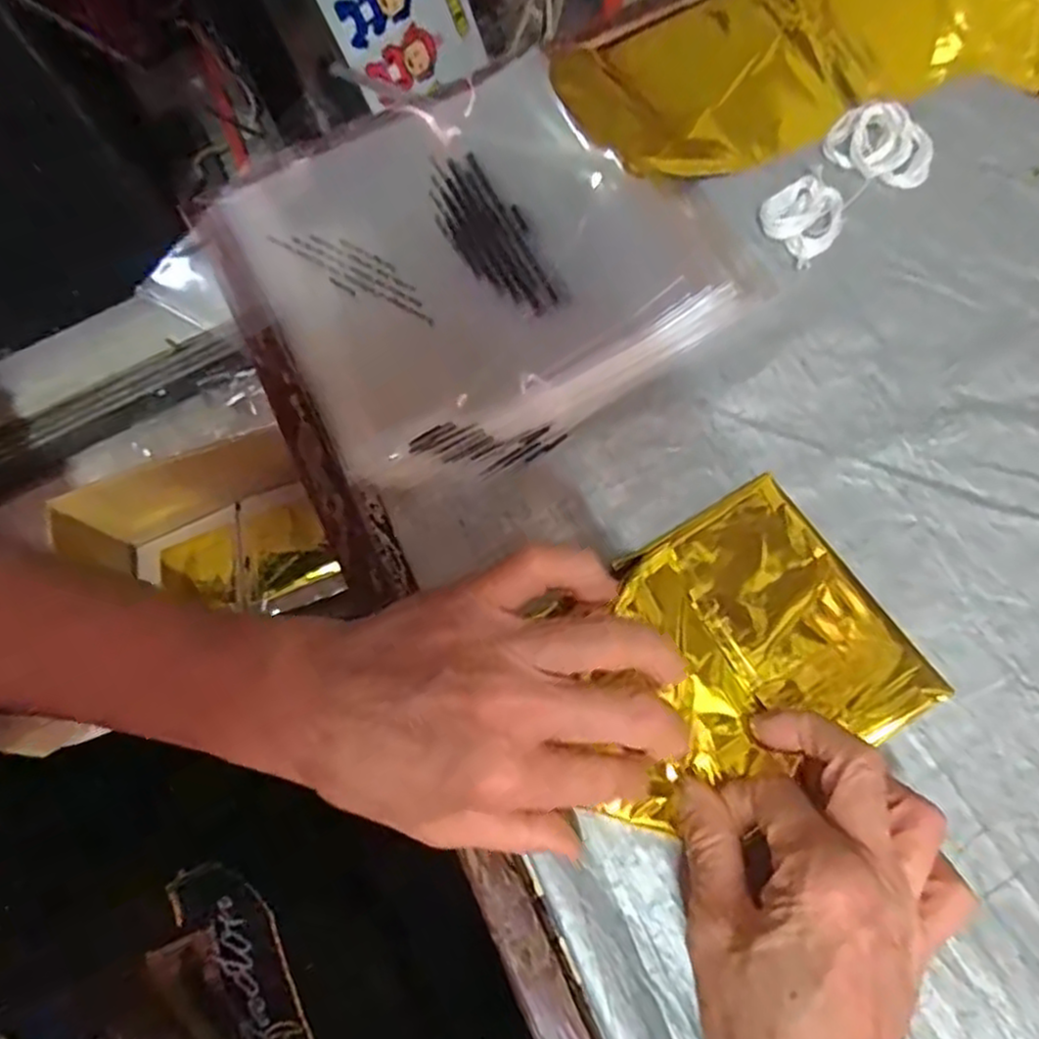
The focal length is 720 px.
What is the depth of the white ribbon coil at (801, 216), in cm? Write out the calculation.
Edges: (776, 241), (834, 187)
Real size ≈ 4.5 cm
Size in pixels = √((834 − 776)² + (241 − 187)²) = 79 px
Depth = focal length × real size / size in pixels = 720 × 4.5 / 79 = 41.0 cm
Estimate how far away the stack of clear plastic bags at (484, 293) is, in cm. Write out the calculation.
Edges: (346, 472), (714, 211)
Real size ≈ 25.1 cm
Size in pixels = √((714 − 346)² + (472 − 211)²) = 451 px
Depth = focal length × real size / size in pixels = 720 × 25.1 / 451 = 40.1 cm
